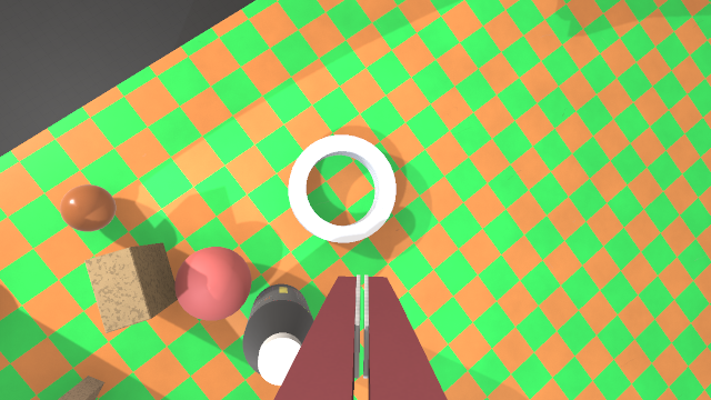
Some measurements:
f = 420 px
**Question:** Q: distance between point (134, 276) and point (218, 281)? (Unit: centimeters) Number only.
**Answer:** 6

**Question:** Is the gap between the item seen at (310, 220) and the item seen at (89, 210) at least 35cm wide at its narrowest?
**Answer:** No.

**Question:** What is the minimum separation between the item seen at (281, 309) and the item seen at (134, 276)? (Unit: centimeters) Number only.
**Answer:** 7

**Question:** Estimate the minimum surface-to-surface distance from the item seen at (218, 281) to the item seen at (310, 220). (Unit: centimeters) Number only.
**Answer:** 6

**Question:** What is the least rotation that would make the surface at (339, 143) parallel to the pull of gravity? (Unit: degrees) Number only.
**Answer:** 90

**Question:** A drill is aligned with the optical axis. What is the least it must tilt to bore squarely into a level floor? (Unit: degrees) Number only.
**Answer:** 11

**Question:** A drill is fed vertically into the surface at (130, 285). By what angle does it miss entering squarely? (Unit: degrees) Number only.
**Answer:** 0

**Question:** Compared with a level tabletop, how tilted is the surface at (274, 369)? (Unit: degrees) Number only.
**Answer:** 0

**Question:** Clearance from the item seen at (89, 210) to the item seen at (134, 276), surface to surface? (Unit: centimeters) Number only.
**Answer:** 3

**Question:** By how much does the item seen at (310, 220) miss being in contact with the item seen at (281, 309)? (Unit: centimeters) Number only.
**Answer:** 6

